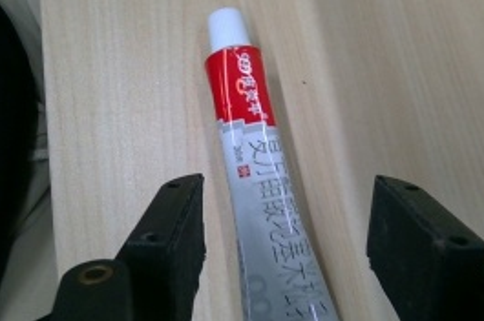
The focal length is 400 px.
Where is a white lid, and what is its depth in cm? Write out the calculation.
Pixel: (227, 33)
Opposite edges: (208, 32), (244, 24)
Size in the image = √((244 - 208)² + (32 - 24)²) = 37 px
True size ≈ 1.3 cm
Distance from the camera = focal length · true size / size in the image = 400 · 1.3 / 37 = 14.1 cm
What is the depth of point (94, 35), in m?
0.163
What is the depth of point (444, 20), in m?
0.150
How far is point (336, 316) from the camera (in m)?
0.124
